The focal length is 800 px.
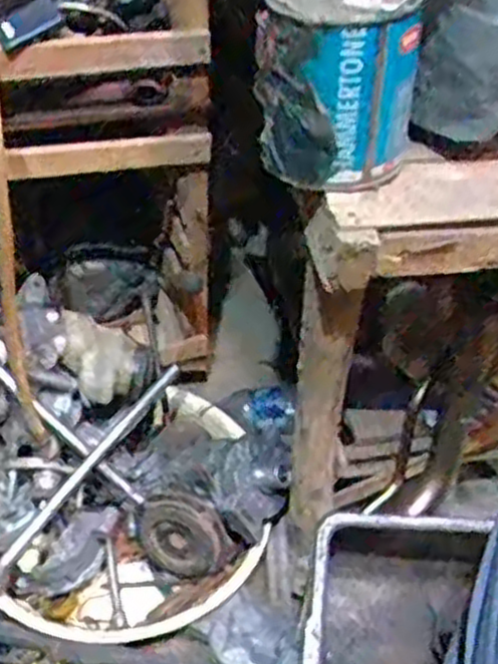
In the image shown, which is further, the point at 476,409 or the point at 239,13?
the point at 476,409

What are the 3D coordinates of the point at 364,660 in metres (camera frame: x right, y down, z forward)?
(0.116, 0.329, 0.783)

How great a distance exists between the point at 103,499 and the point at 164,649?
197 mm

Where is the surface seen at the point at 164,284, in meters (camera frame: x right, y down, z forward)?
(-0.118, -0.065, 1.108)

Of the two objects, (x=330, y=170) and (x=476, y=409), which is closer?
(x=330, y=170)

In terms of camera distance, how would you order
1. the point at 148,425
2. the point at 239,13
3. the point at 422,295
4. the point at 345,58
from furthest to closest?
the point at 148,425, the point at 422,295, the point at 239,13, the point at 345,58

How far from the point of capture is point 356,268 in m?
0.612

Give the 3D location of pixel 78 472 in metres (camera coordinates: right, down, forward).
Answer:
(-0.195, 0.162, 0.893)

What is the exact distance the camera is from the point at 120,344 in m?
0.983

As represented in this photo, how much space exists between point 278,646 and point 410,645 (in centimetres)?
13.2

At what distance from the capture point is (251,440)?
3.032 feet

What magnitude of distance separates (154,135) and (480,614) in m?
0.566

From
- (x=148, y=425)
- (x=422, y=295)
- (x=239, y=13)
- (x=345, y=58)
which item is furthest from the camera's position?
(x=148, y=425)

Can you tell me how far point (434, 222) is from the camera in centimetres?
61.3

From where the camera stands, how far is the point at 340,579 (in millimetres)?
813

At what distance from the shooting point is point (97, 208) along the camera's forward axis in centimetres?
105.3

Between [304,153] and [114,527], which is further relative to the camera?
[114,527]

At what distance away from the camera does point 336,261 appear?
2.008 feet

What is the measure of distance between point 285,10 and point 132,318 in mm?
588

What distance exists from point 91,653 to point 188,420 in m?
0.324

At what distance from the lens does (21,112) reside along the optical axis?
2.541 feet

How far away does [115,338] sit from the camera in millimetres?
980

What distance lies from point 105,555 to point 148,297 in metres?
0.357
